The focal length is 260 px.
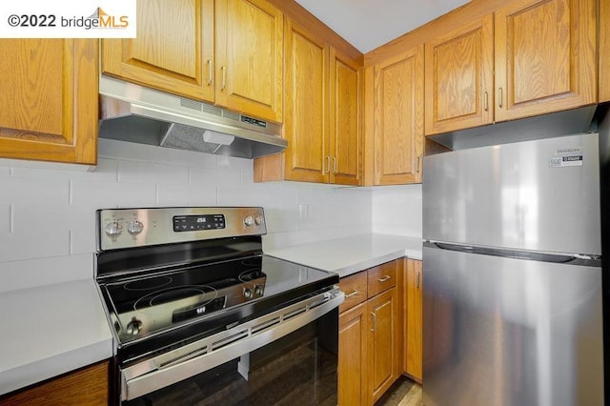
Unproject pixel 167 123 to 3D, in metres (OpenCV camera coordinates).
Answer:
(-0.54, -0.31, 1.00)

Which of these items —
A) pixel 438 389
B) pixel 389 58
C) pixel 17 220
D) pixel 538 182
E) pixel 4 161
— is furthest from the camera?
pixel 389 58

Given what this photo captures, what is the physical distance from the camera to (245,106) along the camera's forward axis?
121 cm

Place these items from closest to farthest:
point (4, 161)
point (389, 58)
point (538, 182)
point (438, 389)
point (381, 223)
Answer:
point (4, 161)
point (538, 182)
point (438, 389)
point (389, 58)
point (381, 223)

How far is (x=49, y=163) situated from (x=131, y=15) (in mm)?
576

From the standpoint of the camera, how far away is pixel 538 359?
1.08 m

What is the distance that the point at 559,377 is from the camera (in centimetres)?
104

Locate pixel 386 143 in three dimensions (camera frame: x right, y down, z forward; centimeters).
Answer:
(59, -43, 186)

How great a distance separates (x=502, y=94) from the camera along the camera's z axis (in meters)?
1.37

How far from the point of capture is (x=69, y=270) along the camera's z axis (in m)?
0.98

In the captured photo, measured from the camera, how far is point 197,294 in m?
0.89

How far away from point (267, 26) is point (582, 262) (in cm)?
174

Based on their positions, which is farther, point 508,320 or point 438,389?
point 438,389

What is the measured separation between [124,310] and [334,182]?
49.9 inches

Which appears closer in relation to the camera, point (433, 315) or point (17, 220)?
point (17, 220)

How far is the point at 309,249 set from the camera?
1658mm

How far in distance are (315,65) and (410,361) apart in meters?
1.93

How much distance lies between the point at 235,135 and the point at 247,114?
7.6 inches

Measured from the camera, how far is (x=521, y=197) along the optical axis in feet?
3.69

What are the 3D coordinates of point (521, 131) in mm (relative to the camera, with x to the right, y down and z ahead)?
(1280, -425, 1514)

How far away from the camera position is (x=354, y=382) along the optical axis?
1277 mm

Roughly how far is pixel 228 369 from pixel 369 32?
1.98m

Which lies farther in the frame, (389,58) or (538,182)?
(389,58)
